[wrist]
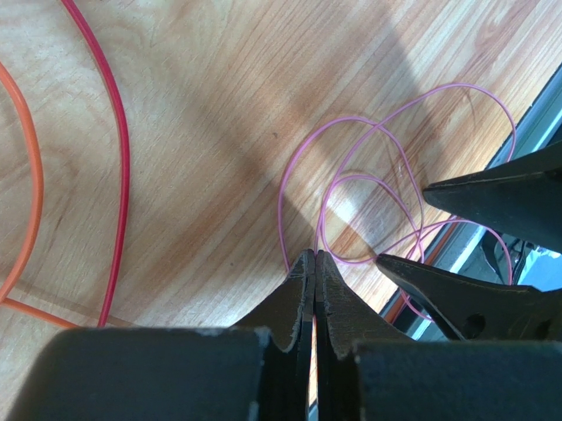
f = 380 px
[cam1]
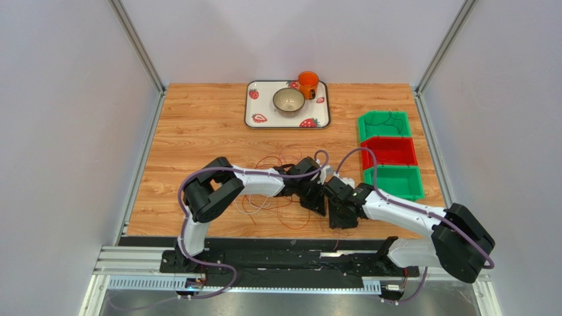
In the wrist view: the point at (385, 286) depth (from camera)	19.7 cm
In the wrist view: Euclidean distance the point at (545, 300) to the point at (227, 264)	9.3 cm
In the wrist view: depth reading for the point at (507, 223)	15.4 cm
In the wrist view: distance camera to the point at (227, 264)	13.1 cm
